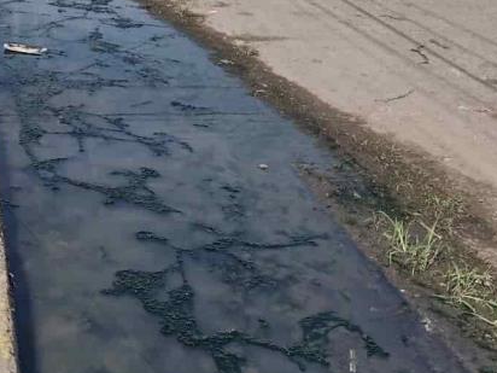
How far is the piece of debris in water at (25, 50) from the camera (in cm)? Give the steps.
Opposite edges: (2, 47), (47, 51)
True size ≈ 37.8 cm
Size in the image = √((47 - 2)² + (51 - 47)²) = 45 px
Focal length ≈ 820 px
Distance = focal length · true size / size in the image = 820 · 37.8 / 45 = 688.8 cm
